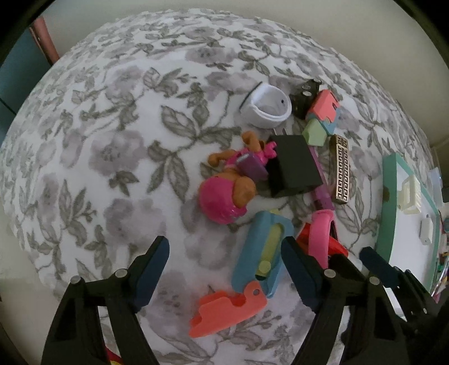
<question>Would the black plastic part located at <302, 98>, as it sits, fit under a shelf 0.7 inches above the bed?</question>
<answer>no</answer>
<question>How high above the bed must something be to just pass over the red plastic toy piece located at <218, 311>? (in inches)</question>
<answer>0.9 inches</answer>
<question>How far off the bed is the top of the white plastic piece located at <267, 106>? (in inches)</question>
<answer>1.1 inches</answer>
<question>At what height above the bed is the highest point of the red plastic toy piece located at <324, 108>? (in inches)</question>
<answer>1.0 inches</answer>
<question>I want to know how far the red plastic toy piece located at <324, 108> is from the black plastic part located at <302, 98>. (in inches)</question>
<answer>1.2 inches</answer>
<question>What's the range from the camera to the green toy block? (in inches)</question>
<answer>6.1 inches</answer>
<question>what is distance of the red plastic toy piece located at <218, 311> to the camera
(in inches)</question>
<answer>4.4 inches</answer>
